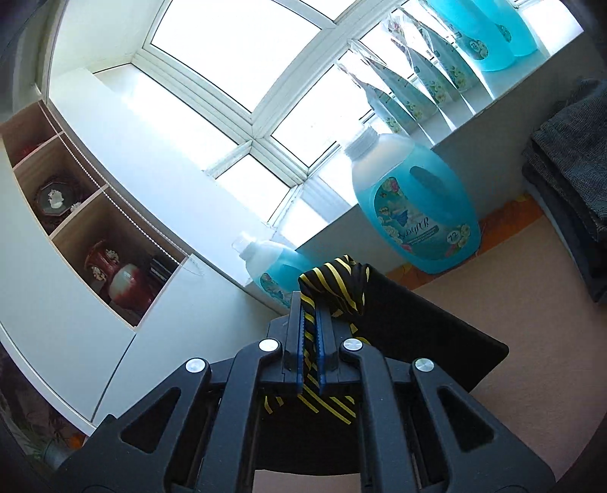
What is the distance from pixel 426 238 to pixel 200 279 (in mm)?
621

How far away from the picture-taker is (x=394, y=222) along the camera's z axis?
306 millimetres

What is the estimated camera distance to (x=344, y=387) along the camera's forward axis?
0.213 feet

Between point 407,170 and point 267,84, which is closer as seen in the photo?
point 407,170

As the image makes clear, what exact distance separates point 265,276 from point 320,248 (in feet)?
0.483

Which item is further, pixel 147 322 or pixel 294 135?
pixel 294 135

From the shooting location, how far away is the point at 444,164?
10.60 inches

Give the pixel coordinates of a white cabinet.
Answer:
(57, 296)

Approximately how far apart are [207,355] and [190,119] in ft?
3.826

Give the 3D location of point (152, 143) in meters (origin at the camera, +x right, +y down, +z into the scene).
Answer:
(-0.612, -0.390, 0.738)

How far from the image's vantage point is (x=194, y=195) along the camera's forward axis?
0.767m

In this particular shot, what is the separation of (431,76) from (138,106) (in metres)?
1.329

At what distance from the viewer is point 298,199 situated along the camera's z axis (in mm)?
1128

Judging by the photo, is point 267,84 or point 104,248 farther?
point 267,84

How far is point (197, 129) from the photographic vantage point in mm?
1056

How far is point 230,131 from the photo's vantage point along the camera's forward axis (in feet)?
3.700

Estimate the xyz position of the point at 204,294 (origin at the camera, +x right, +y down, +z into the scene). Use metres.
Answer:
(-0.300, 0.164, 0.648)

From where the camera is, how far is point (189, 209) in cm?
73.1
